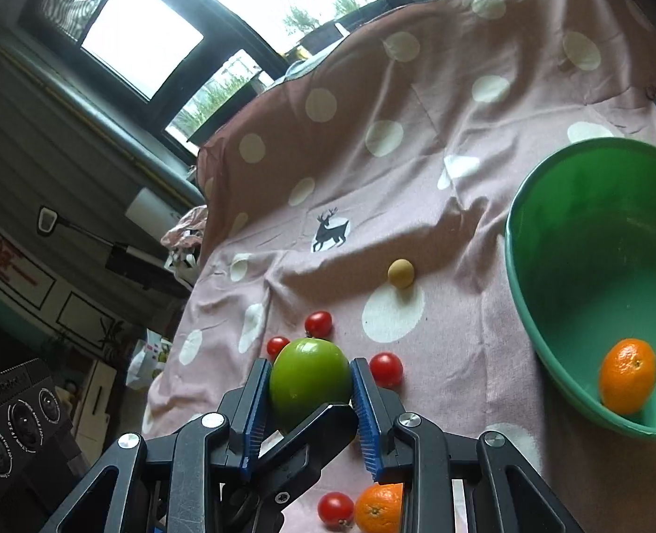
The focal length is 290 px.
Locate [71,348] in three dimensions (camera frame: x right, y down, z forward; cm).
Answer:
(-191.2, 56.7, 145.8)

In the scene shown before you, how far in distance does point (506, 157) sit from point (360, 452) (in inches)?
13.47

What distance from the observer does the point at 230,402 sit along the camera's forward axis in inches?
3.30

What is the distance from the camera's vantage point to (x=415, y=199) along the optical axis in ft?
1.105

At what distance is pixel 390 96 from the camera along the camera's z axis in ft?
1.379

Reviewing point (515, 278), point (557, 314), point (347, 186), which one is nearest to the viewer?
point (515, 278)

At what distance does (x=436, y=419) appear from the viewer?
179 millimetres

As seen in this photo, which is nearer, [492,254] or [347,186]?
[492,254]

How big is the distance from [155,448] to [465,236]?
0.266 metres

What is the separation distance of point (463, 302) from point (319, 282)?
0.165m

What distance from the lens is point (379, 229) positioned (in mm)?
322

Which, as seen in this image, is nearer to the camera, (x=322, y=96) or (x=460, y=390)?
(x=460, y=390)

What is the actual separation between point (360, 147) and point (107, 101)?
1.344 meters

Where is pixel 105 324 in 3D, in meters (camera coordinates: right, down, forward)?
(-1.823, 0.440, 1.823)

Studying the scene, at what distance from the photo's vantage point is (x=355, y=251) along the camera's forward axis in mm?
307

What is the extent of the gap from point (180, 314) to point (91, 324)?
101.7 centimetres

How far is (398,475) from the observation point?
0.202ft

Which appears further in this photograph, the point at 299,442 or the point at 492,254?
the point at 492,254

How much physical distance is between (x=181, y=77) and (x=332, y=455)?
1406mm

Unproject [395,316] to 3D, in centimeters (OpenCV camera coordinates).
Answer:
(6.4, 4.7, 26.4)

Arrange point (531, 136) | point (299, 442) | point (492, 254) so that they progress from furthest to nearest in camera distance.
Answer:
1. point (531, 136)
2. point (492, 254)
3. point (299, 442)

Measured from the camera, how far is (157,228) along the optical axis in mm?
1073

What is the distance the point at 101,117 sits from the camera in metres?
0.827
